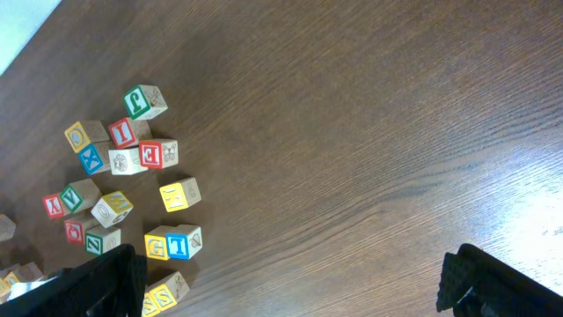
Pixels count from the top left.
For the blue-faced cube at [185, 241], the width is 41 millimetres.
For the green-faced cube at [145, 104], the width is 41 millimetres.
